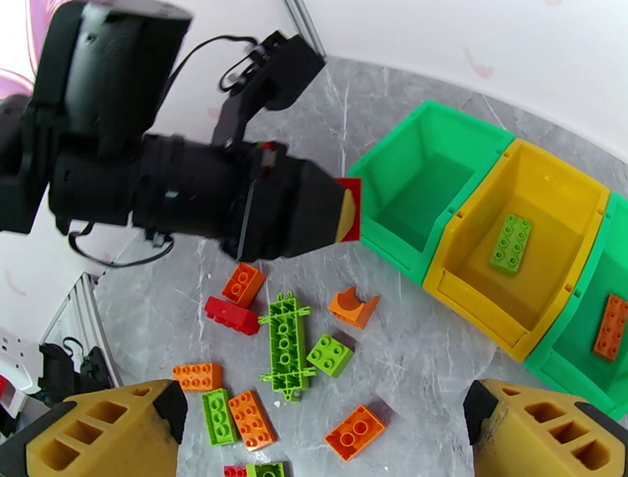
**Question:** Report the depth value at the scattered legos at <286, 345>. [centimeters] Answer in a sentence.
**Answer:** The scattered legos at <286, 345> lies at roughly 32.5 centimeters from the camera.

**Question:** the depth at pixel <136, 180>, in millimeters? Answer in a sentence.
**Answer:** Measured from the camera, pixel <136, 180> is 141 millimeters away.

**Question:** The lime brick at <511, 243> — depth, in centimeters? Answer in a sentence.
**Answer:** From where the picture was taken, the lime brick at <511, 243> is about 29.5 centimeters away.

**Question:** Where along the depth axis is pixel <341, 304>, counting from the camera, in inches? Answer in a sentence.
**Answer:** Pixel <341, 304> lies at roughly 12.3 inches from the camera.

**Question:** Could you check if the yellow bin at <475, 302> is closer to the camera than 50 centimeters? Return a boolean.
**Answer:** true

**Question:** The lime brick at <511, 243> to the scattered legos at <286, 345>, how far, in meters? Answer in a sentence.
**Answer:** The Euclidean distance from the lime brick at <511, 243> to the scattered legos at <286, 345> measures 0.254 meters.

